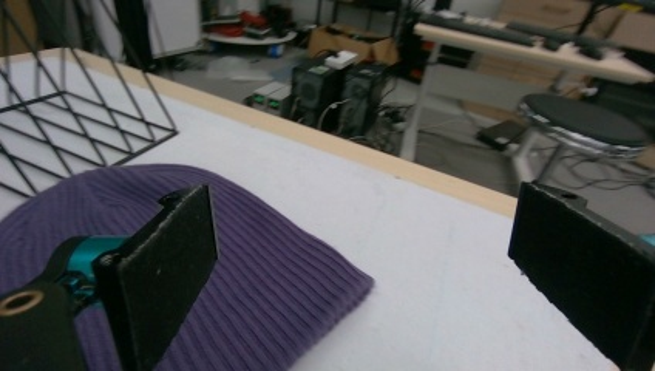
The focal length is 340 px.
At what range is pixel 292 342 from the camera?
20.0 cm

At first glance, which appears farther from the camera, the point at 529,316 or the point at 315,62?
the point at 315,62

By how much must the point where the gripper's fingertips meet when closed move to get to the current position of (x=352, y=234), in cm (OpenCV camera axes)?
(1.5, 3.9, 19.8)

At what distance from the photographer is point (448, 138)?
81.09 inches

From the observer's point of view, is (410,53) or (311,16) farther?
(311,16)

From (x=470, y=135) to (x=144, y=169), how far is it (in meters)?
2.155

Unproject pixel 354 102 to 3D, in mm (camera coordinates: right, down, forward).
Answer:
(140, -424, 1739)

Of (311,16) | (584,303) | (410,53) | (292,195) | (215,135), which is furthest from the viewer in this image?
(311,16)

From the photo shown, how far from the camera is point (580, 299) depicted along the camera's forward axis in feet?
0.250

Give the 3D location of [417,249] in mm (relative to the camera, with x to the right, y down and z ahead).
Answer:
(82, 59, 306)

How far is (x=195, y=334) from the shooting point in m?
0.203

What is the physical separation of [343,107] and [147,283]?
176.6 centimetres

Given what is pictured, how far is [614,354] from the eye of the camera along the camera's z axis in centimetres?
6.9

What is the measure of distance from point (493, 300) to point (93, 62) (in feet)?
2.306

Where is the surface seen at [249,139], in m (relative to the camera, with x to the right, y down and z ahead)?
(-0.098, -0.056, 0.423)

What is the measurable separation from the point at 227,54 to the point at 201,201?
292.3 centimetres

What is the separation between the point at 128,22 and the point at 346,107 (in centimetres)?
101.5

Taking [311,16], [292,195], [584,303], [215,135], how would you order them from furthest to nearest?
[311,16], [215,135], [292,195], [584,303]

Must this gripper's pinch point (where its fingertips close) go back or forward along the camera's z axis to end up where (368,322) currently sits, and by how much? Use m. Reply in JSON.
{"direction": "forward", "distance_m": 0.128}

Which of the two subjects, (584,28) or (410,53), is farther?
(410,53)

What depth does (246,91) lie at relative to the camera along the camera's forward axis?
215.2 centimetres

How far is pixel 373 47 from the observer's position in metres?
2.426

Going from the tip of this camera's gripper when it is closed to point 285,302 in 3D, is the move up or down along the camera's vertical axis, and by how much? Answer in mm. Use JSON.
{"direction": "down", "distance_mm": 72}

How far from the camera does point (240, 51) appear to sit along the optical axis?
2823 mm

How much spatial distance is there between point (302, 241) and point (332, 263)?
0.033m

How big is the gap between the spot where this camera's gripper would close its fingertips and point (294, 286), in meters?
0.143

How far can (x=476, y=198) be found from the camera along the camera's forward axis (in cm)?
41.8
